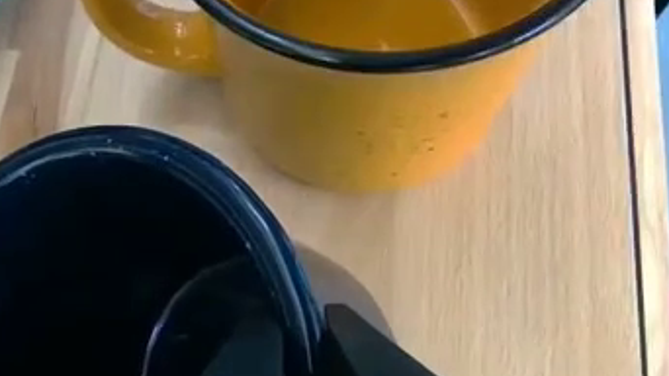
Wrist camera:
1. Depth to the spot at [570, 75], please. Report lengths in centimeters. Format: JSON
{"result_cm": 23.8}
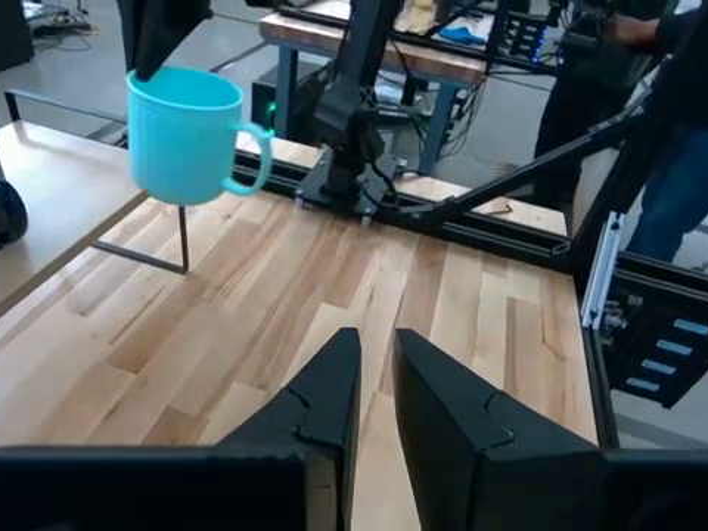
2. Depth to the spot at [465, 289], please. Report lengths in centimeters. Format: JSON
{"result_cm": 65.5}
